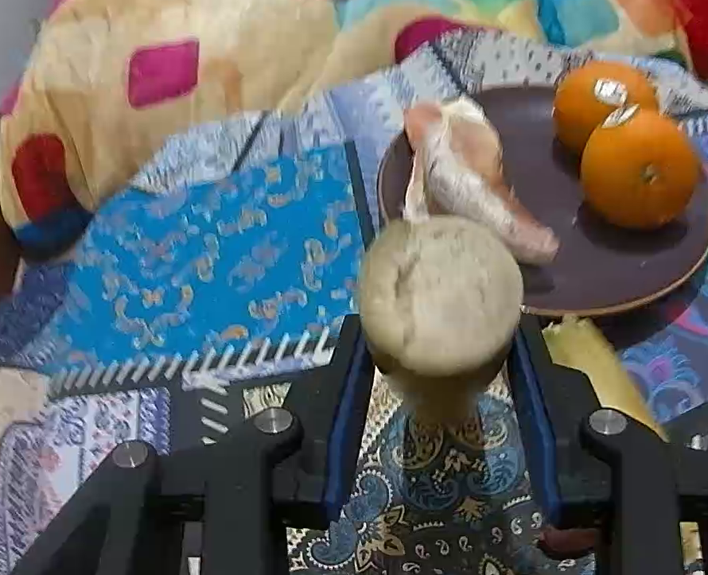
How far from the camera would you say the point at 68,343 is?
261 mm

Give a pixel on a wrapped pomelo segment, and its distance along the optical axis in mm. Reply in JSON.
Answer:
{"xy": [472, 177], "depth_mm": 213}

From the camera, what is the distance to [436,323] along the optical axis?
0.313 feet

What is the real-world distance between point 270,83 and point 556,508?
48.4 cm

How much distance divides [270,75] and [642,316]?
0.419 m

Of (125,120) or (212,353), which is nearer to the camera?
(212,353)

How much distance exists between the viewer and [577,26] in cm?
48.4

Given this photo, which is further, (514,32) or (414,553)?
(514,32)

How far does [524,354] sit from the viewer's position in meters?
0.099

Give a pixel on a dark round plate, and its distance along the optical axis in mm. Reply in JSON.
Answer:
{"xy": [631, 285], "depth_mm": 205}

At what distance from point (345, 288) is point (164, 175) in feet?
0.884

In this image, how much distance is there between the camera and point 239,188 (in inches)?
12.05

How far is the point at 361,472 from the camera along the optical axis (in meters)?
0.196

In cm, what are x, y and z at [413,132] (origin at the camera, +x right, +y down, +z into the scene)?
(3.4, -9.2, 28.0)

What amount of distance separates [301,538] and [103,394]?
0.425 ft

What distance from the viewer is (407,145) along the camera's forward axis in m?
0.284

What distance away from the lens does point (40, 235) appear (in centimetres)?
54.3

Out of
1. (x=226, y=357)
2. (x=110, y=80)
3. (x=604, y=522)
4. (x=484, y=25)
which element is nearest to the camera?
(x=604, y=522)

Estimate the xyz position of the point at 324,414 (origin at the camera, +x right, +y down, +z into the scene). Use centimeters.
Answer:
(-0.6, 2.4, 8.9)
